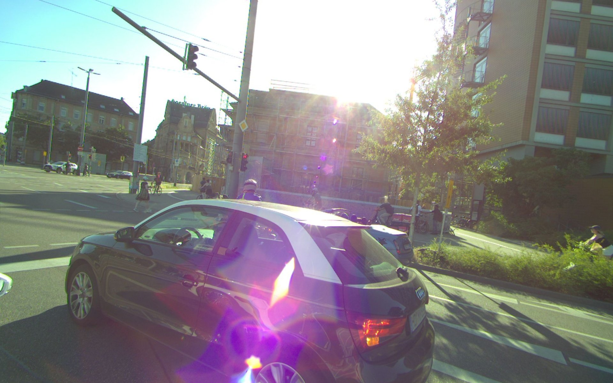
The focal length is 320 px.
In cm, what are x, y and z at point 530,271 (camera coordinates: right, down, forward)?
(580, 178, 820)

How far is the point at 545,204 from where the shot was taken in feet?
80.9

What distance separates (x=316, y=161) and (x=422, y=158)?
28436 millimetres

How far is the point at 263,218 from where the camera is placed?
2.36 metres

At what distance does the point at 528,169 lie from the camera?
2456 centimetres

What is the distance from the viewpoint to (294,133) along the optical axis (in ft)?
125

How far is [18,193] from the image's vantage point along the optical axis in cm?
1530

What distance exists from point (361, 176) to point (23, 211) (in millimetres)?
32913

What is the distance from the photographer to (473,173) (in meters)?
9.07

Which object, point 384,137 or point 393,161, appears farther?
point 384,137

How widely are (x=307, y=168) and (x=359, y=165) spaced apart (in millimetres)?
6383

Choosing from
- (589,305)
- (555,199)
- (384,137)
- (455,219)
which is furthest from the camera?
(455,219)

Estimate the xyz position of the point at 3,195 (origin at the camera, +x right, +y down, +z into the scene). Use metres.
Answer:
(-13.27, -0.19, 13.75)

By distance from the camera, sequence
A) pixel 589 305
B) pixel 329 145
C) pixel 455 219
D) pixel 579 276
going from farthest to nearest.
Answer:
1. pixel 329 145
2. pixel 455 219
3. pixel 579 276
4. pixel 589 305

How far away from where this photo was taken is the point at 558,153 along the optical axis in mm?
23418

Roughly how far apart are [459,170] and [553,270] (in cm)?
341

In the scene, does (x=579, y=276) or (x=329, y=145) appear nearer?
(x=579, y=276)

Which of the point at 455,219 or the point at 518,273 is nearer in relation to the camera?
the point at 518,273

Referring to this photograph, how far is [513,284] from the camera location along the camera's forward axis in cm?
802

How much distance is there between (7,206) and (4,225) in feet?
14.8

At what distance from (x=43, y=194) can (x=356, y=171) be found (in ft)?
104

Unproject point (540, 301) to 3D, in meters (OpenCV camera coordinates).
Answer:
(5.16, 2.17, 6.99)

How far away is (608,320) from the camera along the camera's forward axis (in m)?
6.08
